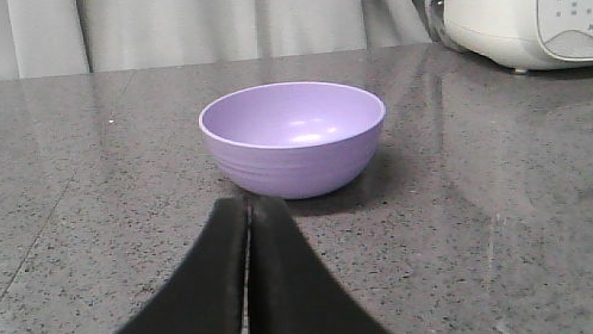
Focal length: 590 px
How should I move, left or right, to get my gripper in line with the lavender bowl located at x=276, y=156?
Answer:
right
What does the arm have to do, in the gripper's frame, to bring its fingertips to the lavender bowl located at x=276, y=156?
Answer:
0.018 m right, 0.099 m down and 0.228 m forward
